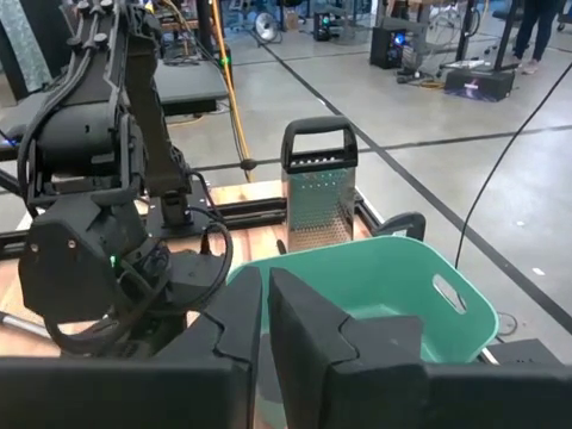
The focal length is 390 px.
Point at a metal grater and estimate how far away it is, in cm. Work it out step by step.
Location: (319, 171)
Edges: (284, 185), (354, 181)
Apparent size = sqrt((354 - 284)^2 + (185 - 181)^2) = 70 px
Real size: about 11.3 cm
Depth = focal length * real size / apparent size = 390 * 11.3 / 70 = 63.0 cm
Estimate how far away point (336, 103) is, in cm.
407.5
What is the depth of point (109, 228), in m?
0.275
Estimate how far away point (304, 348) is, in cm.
7.3
